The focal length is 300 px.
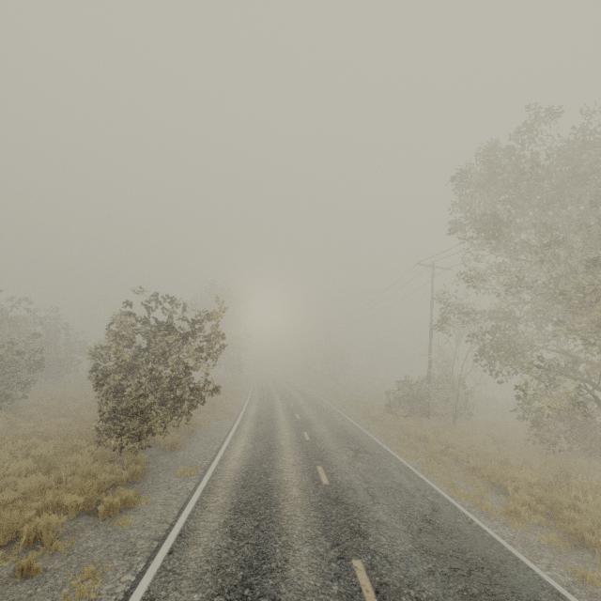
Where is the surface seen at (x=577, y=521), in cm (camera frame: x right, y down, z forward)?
(720, 576, 782)

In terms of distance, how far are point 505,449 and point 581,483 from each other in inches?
187

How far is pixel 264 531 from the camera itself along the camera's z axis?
643 cm

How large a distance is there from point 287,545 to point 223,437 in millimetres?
9259

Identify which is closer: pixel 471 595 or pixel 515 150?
pixel 471 595

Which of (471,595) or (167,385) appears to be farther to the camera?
(167,385)

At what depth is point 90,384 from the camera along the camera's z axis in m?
27.9

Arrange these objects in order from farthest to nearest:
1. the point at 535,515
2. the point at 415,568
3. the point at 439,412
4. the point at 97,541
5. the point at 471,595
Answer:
the point at 439,412 → the point at 535,515 → the point at 97,541 → the point at 415,568 → the point at 471,595

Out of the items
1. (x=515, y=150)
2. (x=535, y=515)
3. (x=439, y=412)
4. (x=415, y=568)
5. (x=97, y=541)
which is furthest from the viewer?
(x=439, y=412)

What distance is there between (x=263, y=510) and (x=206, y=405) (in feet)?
47.1

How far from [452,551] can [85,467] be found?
9.61 m

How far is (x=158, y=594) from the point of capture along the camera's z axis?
4.67 metres

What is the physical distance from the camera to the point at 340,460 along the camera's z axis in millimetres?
11305

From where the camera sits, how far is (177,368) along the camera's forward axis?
373 inches

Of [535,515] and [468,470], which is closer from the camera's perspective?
[535,515]

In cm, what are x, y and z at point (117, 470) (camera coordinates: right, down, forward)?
(-550, 514, 905)

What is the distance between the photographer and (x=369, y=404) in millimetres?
26875

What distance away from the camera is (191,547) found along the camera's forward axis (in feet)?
19.2

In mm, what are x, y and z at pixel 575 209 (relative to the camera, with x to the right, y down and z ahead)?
(9226, -3044, 10094)

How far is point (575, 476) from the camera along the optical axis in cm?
1093

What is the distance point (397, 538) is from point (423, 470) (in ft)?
19.0

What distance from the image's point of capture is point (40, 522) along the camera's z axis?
588cm

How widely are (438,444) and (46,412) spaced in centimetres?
2063
